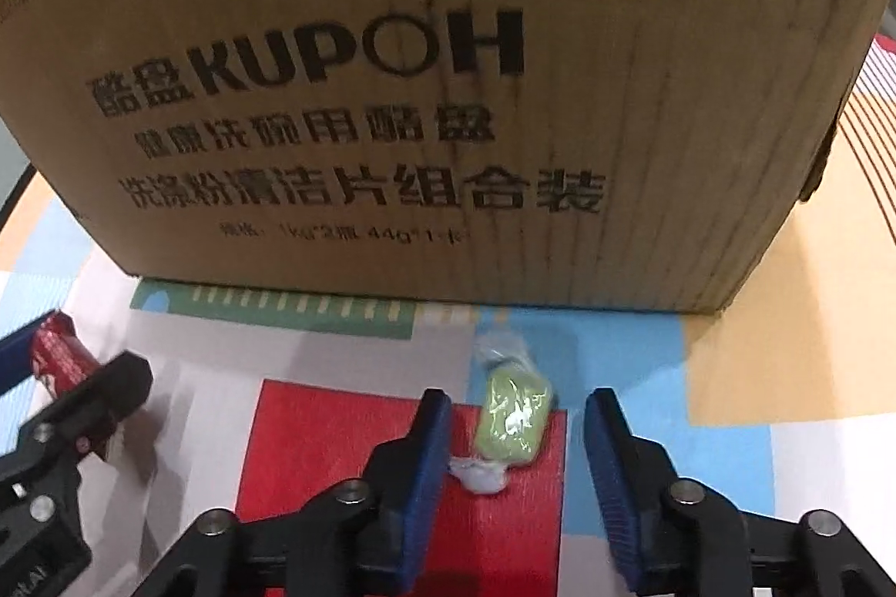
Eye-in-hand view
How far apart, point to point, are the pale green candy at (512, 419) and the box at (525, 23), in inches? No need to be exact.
4
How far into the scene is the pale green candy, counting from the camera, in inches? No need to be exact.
5
